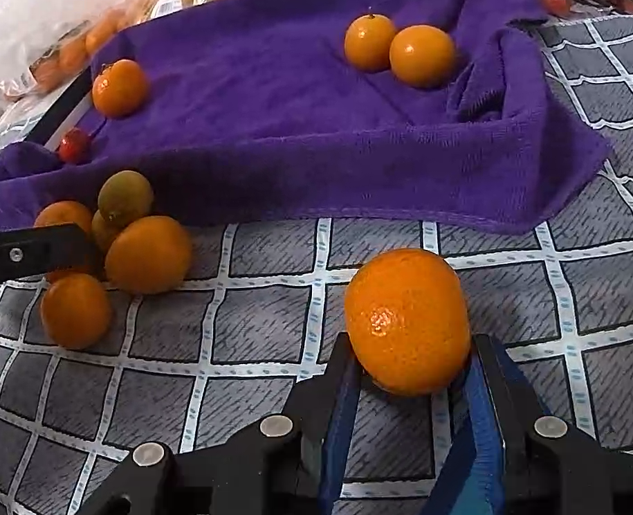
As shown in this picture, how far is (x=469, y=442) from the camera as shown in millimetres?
108

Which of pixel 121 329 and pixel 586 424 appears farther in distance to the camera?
pixel 121 329

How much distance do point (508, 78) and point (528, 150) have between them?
49 mm

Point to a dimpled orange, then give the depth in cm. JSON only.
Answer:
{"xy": [407, 321], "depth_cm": 9.5}

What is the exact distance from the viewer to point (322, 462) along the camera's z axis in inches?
2.83

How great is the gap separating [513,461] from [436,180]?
0.10 meters

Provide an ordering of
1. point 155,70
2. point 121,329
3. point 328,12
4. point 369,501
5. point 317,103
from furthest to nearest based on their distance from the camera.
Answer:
point 155,70, point 328,12, point 317,103, point 121,329, point 369,501

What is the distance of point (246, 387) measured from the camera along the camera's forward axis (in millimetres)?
139

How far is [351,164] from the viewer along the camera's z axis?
0.15 m

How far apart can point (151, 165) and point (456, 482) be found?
166mm

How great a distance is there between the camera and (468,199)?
143 millimetres

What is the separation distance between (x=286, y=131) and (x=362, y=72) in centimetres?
5.8

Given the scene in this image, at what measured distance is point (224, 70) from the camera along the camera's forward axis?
0.907 ft

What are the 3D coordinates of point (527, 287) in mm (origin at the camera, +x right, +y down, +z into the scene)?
(67, 10, 125)

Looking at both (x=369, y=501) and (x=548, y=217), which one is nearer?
(x=369, y=501)

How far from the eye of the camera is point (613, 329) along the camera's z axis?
0.11 metres

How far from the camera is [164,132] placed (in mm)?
247

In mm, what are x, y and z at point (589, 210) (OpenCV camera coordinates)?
(101, -17, 136)
